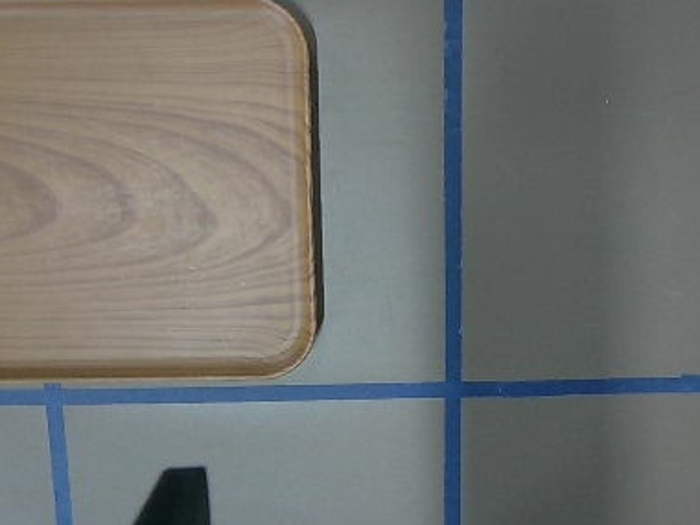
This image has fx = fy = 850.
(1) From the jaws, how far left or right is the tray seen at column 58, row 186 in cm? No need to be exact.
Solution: 21 to the left
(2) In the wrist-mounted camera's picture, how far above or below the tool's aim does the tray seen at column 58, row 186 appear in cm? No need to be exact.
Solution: 2 up
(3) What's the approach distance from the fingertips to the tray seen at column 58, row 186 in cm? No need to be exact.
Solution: 34
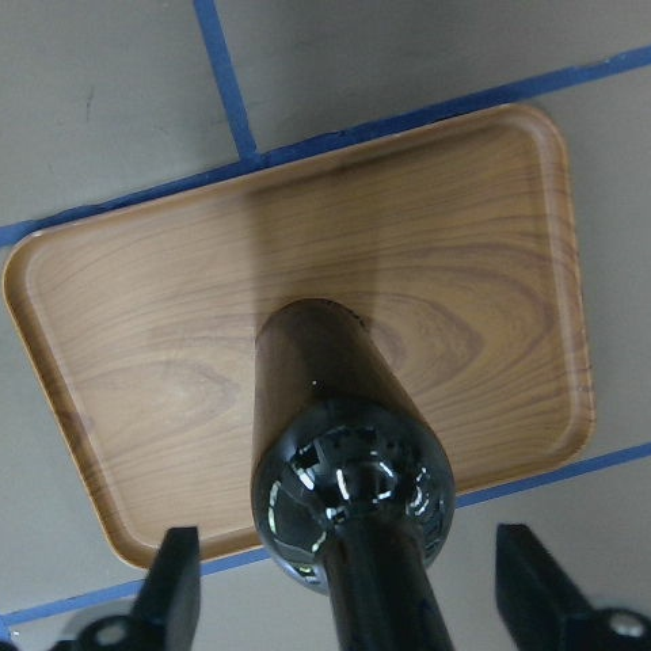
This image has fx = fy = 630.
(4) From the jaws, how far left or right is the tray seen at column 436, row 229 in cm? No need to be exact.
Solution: 7 to the right
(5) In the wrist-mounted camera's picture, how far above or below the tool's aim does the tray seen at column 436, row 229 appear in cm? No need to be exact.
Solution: 9 up
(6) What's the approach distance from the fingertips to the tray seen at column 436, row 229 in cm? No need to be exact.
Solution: 20
